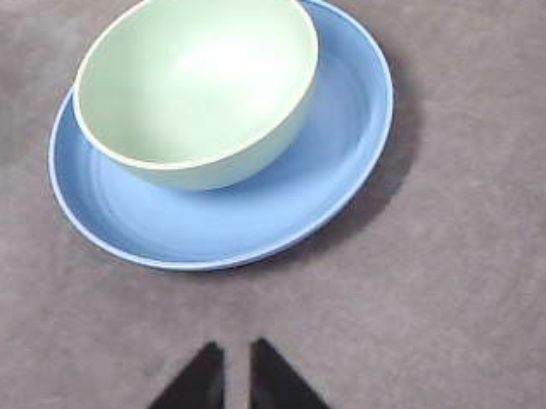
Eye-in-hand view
### How much distance separates the camera from pixel 206,308? (Unit: millimetres) No need to be exact.
394

### Say the depth of pixel 92,387. (Unit: millimetres) No need to be exact.
383

### please estimate depth for pixel 539,157
(Unit: millimetres) No need to be exact.
403

### Check whether the distance from the camera to pixel 266,257 is below 800 millimetres.
Yep.

### From pixel 92,387, how far is pixel 539,157? (Unit: millimetres) No need to be exact.
252

### Give me the range from the camera to pixel 270,31. (Unit: millimetres) No need to be exact.
437

